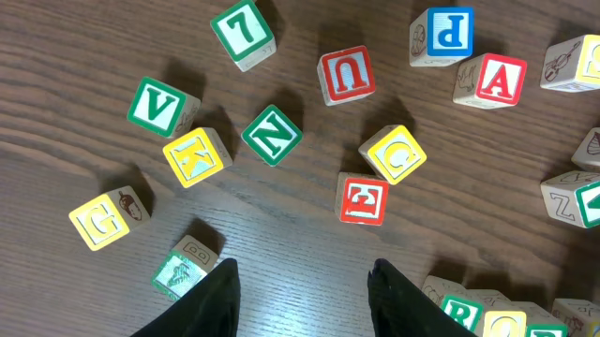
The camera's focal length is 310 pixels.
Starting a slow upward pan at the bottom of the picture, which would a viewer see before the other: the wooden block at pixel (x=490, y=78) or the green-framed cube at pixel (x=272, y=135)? the green-framed cube
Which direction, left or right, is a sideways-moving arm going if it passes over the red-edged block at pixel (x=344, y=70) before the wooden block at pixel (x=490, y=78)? right
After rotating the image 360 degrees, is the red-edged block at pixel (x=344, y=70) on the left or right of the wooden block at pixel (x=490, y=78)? left
